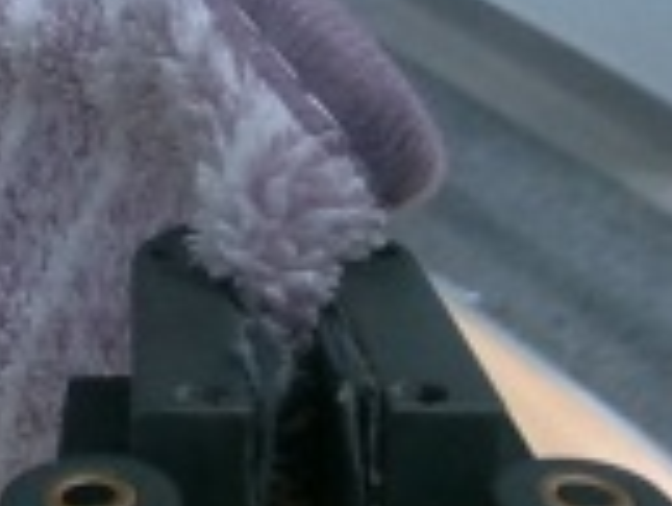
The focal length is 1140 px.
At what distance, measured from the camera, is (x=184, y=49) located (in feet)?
0.32

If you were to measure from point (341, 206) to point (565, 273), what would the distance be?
145.5 centimetres

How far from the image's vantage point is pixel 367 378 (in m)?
0.08

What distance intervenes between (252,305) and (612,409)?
1.33 m

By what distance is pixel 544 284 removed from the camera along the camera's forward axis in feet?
4.92

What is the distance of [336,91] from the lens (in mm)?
101

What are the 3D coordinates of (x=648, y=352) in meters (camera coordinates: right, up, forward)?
(0.374, -0.121, 1.458)

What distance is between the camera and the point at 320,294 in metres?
0.09

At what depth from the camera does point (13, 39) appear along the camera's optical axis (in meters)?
0.10

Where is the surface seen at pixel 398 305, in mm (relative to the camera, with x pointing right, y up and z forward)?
(4, -4, 90)

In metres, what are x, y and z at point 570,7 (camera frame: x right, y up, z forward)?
(0.338, 0.362, 1.743)

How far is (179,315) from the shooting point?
0.283ft

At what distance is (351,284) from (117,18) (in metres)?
0.03

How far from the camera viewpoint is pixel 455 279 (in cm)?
146.8

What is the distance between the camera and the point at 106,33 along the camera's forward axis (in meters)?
0.10
